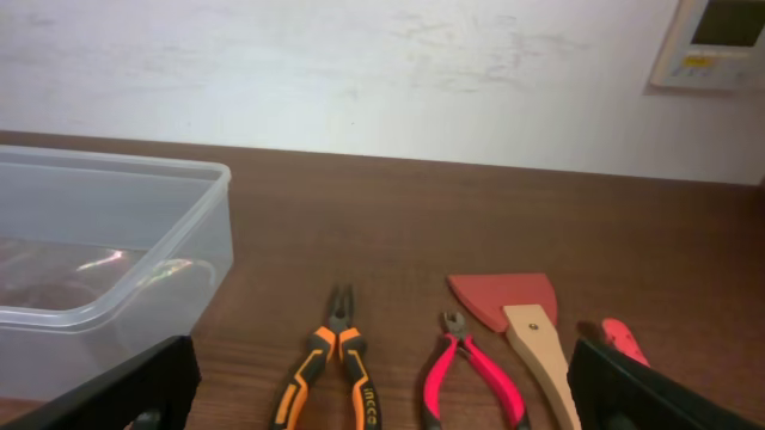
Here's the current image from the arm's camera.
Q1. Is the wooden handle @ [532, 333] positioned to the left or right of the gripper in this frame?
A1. right

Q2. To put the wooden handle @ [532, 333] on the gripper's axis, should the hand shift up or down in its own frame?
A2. down

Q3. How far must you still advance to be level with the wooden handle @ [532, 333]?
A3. 6.5 in

